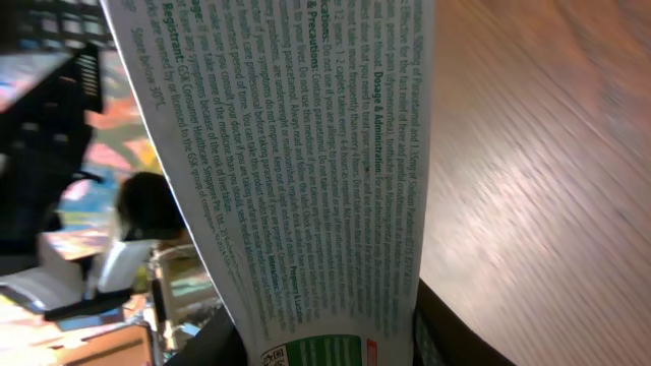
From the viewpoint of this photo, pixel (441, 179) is 21 cm away.
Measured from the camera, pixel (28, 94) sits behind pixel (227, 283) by 20 cm.
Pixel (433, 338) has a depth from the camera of 6 cm.
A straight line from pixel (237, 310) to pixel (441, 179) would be 17 cm long.
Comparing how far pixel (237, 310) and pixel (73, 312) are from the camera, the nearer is pixel (237, 310).
